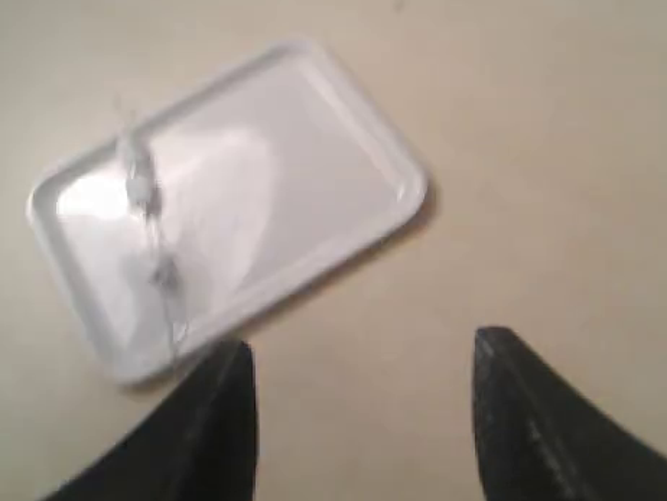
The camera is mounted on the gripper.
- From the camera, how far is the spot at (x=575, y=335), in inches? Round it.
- About 17 in.
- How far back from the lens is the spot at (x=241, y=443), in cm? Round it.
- Looks like 11 cm.
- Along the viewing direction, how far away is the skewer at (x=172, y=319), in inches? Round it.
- About 19 in from the camera.
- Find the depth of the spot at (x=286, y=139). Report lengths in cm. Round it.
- Somewhere near 52 cm.
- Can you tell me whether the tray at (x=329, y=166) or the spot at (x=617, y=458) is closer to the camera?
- The spot at (x=617, y=458), I think.
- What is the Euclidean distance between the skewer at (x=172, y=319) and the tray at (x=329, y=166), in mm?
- About 150 mm.
